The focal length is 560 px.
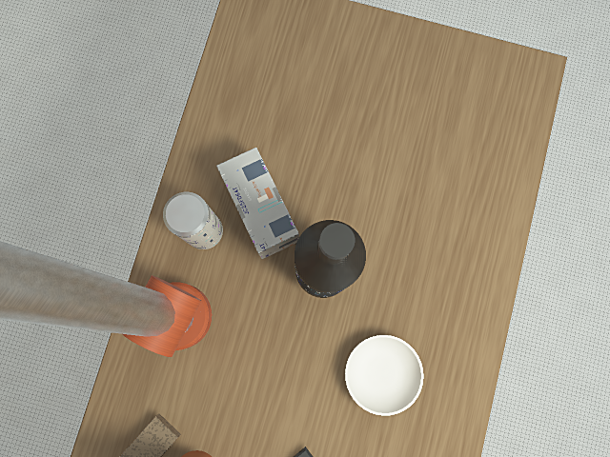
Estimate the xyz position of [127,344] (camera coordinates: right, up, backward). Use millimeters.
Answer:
(-240, -156, -760)

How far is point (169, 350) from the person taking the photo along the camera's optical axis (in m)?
0.646

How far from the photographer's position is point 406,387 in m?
0.745

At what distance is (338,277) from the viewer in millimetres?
564

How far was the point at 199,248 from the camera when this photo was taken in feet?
2.488

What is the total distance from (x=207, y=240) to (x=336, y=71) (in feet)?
1.040

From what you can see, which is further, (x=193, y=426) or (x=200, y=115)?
(x=200, y=115)

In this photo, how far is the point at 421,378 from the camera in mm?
729

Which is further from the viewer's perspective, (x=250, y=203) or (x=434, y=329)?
(x=434, y=329)

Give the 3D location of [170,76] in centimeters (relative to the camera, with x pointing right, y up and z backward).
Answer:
(-41.7, 47.0, -174.3)

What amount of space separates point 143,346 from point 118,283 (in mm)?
135

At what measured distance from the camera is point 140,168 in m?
1.696

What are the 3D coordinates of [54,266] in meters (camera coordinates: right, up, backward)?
(-0.185, -0.028, -0.417)

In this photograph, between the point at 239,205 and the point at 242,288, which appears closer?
the point at 239,205

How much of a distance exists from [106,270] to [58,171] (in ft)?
1.108

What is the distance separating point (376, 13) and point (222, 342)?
1.732ft

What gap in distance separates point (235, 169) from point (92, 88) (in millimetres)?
1212

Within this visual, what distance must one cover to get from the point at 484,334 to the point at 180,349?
1.336 feet

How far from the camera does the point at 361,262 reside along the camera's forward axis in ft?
1.910

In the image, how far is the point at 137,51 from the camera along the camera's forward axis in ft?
5.758

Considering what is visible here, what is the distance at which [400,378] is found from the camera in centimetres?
75.2
